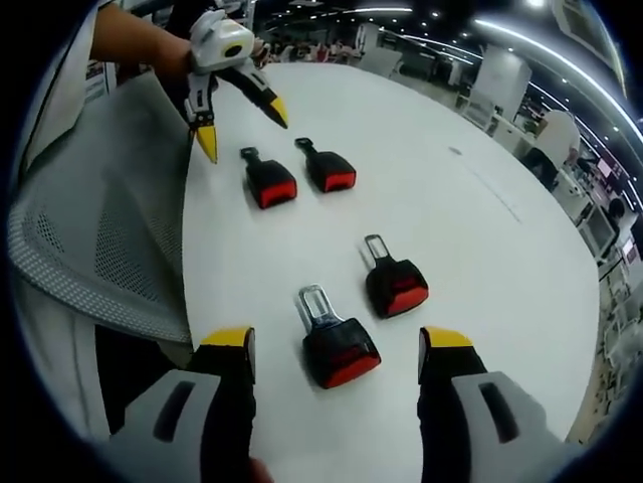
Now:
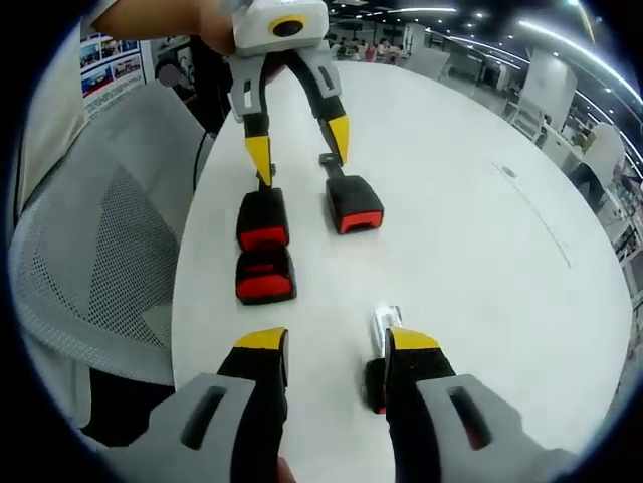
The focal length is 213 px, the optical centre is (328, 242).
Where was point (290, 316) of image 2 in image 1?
[295, 253]
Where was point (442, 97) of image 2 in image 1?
[394, 92]
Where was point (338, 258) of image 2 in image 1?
[324, 210]
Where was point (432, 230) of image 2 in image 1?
[393, 191]
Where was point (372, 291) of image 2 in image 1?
[355, 231]
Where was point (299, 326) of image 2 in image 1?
[304, 259]
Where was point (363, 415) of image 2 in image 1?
[372, 325]
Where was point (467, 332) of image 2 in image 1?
[435, 259]
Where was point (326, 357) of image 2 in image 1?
[330, 280]
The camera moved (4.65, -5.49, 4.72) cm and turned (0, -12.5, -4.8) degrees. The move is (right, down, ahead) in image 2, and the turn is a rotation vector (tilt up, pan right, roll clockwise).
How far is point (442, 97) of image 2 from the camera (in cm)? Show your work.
Match in image 1: (394, 92)
Lens distortion: too large to triangulate
Depth by eye ≈ 60.1 cm
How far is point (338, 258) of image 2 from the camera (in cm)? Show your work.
Match in image 1: (324, 210)
Lens distortion: small
With the camera's turn undone = (324, 210) rotated by (0, 12.5, 4.8) degrees = (374, 211)
Shift in y = 211 - 258 = -47 px
Pixels from centre = 211 - 242 = -31 px
Depth = (focal length · move down - pixels from centre · move ahead) / shift = (213 · (-5.49) - (-31) · 4.72) / (-47) = (-1169.37 - (-146.32)) / (-47) = -1023.05 / (-47) = 21.8 cm
